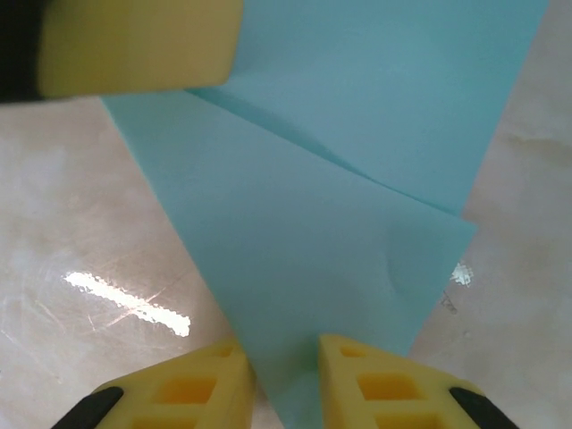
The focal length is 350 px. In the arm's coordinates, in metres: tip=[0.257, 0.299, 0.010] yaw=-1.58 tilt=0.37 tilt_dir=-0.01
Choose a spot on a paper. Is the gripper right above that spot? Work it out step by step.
Paper: at (305, 249)
Where the gripper would land: (288, 351)
Error right in the image ≈ 0.004 m
Error up in the image ≈ 0.027 m
Image right, in the arm's axes = (cos(yaw), sin(yaw)) = (cos(-1.58), sin(-1.58)) = (-0.009, -1.000)
Image up, in the arm's axes = (-sin(yaw), cos(yaw)) = (1.000, -0.009)
Move = error right × image right + error up × image up = 0.004 × (-0.009, -1.000) + 0.027 × (1.000, -0.009) = (0.027, -0.004) m
New position = tip + move = (0.257, 0.299) + (0.027, -0.004) = (0.284, 0.295) m
Length of the move = √(0.027² + (-0.004)²) = 0.027 m
Lined up (within 0.02 m)? 0.027 ≥ 0.02, so no
